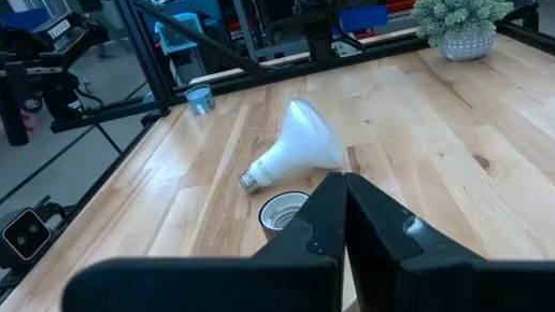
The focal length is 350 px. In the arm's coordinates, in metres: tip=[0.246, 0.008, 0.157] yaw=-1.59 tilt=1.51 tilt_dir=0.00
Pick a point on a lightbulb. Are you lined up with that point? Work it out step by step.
Lightbulb: pixel (307, 147)
Going straight down, the gripper lands: below the picture
Error right in the picture: about -0.044 m
Error up in the picture: about 0.245 m
Picture right, in the arm's axes = (cos(yaw), sin(yaw)) = (cos(-1.59), sin(-1.59)) = (-0.019, -1.000)
Picture up, in the arm's axes = (-sin(yaw), cos(yaw)) = (1.000, -0.019)
Move = error right * picture right + error up * picture up = -0.044 * (-0.019, -1.000) + 0.245 * (1.000, -0.019) = (0.246, 0.039) m
Target = tip + move = (0.246, 0.008) + (0.246, 0.039) = (0.492, 0.047) m
Distance to move = sqrt(0.246^2 + 0.039^2) = 0.249 m
Lined up (within 0.02 m)? 0.249 >= 0.02, so no
